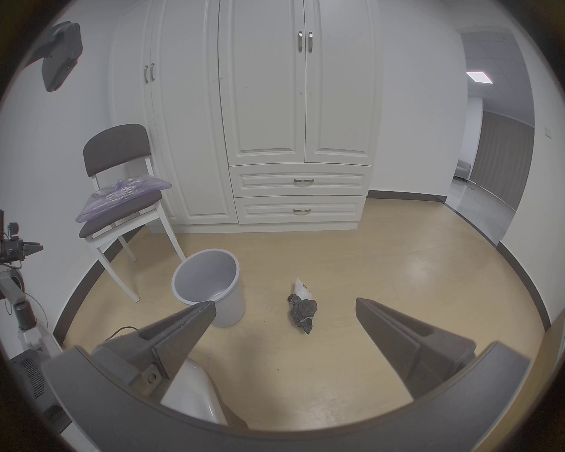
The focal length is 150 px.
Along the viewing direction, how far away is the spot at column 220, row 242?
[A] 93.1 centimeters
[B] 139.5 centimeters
A
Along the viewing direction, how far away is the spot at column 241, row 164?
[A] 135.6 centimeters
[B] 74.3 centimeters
B
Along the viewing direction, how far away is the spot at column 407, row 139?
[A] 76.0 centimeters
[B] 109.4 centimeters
B
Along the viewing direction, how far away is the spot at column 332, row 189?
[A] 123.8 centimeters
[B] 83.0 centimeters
B
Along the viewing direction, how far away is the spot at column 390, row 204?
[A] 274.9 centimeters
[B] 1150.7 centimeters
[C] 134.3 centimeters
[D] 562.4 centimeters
C
